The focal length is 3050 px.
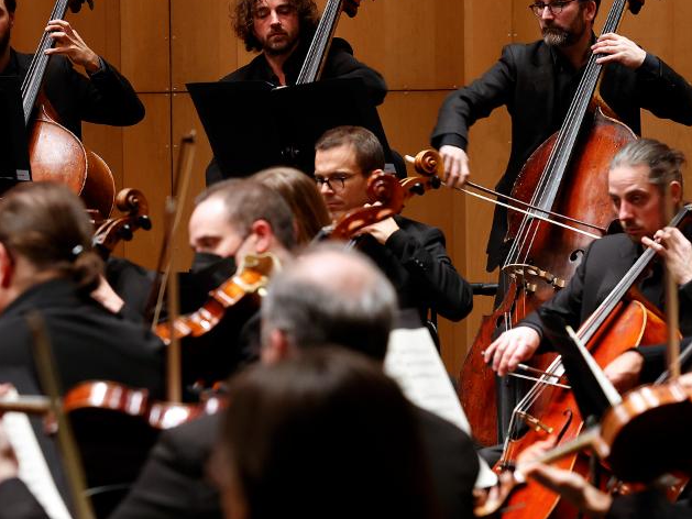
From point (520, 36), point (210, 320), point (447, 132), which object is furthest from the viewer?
point (520, 36)

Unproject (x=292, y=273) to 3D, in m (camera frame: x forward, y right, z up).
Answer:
(3.67, -0.06, -0.02)

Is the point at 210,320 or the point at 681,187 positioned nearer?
the point at 210,320

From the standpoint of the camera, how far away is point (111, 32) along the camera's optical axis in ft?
41.2

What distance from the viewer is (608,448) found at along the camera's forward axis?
4.31 metres

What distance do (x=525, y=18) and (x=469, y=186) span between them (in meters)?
4.10

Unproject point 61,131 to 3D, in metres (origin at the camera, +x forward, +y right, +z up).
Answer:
(8.69, -0.81, 0.36)

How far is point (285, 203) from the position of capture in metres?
5.96

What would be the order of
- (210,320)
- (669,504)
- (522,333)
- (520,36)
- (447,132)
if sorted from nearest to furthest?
(669,504), (210,320), (522,333), (447,132), (520,36)

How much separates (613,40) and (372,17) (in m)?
3.99

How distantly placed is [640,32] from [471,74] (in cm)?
70

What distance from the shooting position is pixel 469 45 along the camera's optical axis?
12.4 meters

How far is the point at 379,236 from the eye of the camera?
7523mm

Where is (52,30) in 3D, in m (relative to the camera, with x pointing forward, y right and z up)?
(8.96, -0.86, 0.67)

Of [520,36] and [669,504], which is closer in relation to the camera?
[669,504]

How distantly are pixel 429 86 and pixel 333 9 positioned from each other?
3.43 metres

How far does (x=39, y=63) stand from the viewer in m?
8.94

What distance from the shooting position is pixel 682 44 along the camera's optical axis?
1234cm

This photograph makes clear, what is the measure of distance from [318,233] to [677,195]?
116 cm

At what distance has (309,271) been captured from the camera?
12.0 ft

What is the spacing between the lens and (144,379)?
4907 mm

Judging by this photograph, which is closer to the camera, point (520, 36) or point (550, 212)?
point (550, 212)

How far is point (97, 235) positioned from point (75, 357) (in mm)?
2215
